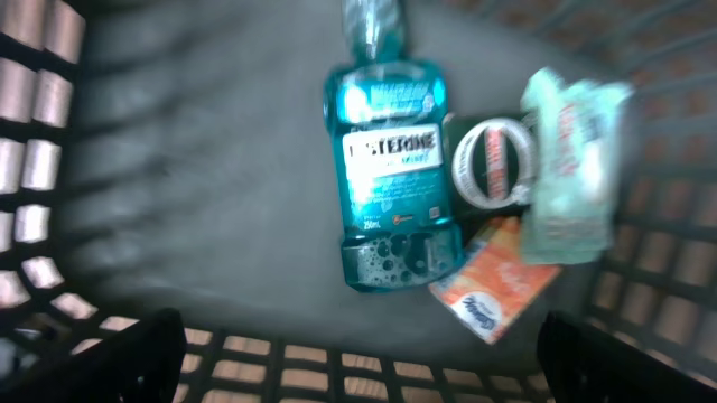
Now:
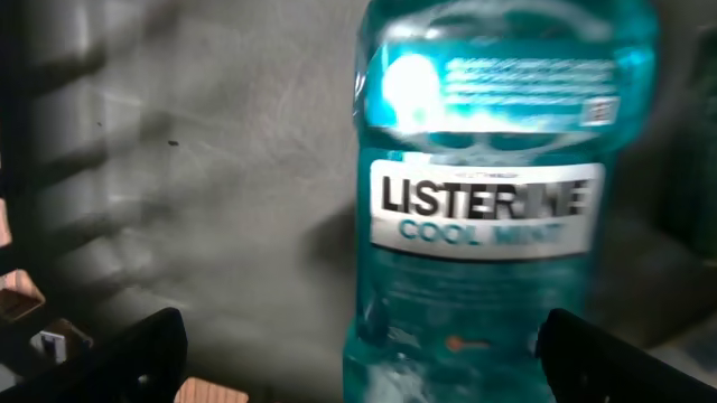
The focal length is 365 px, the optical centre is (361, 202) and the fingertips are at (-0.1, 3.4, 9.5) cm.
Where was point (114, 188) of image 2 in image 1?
[117, 204]
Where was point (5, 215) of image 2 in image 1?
[47, 218]
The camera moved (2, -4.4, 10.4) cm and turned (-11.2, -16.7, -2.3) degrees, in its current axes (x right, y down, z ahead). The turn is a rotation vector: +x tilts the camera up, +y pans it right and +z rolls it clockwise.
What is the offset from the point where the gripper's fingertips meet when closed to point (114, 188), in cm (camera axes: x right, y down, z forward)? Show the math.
In image 1: (117, 204)
Lens distortion: small
Without the rotation = (117, 204) rotated by (11.2, 16.7, 2.3) degrees = (248, 129)
Shift in x = 248 - 114 = 134 px
Pixels from centre = 248 - 361 = -113 px
Depth = (focal length · move right - pixels from centre · move ahead) / shift = (365 · 2 - (-113) · 10.4) / 134 = (730 - (-1175.2)) / 134 = 1905.2 / 134 = 14.2 cm
Right of the camera = (x - centre x) · depth / focal length = (114 - 361) · 14.2 / 365 = -9.6 cm
Down from the camera = (y - centre y) · depth / focal length = (188 - 202) · 14.2 / 365 = -0.5 cm
From the fingertips = (right, down, depth) - fingertips = (-9.6, -0.5, 14.2) - (-0.1, 3.4, 9.5) = (-9.5, -3.9, 4.7) cm
Between the fingers? no
